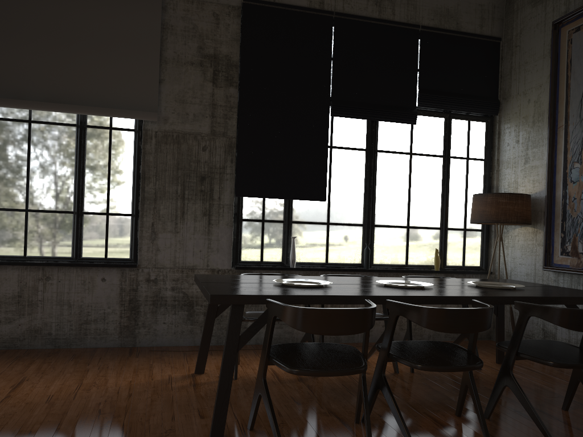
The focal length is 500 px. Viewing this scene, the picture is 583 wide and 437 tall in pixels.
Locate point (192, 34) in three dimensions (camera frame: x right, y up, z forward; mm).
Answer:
(-1226, 2474, 6227)

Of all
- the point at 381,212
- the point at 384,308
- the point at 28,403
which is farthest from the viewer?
the point at 381,212

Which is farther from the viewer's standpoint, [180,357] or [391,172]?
[391,172]

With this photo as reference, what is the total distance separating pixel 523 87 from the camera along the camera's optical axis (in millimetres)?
6914

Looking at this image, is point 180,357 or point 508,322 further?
point 508,322

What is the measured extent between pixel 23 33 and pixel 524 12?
21.0ft

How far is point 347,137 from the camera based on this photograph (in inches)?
270

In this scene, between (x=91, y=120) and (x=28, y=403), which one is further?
(x=91, y=120)

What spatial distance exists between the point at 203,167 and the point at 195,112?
0.69 metres

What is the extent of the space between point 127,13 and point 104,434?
187 inches

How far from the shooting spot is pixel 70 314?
5.92m

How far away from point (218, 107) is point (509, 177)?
4.14 meters

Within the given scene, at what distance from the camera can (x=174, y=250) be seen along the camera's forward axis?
6.21 meters

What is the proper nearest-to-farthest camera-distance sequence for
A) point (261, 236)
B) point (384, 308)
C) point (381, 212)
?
point (384, 308) → point (261, 236) → point (381, 212)

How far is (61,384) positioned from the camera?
456 cm

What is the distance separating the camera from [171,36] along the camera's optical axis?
20.2 feet

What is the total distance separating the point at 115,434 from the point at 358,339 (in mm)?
3956

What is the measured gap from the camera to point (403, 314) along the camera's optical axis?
3.54 m

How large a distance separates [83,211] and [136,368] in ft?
6.74

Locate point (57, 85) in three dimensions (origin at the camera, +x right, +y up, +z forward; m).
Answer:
(-2.69, 1.73, 5.82)

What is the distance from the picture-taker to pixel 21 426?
3.60 metres

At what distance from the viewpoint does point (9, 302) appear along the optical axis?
18.9 feet

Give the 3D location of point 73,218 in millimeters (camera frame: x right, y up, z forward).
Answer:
(-2588, 190, 5998)
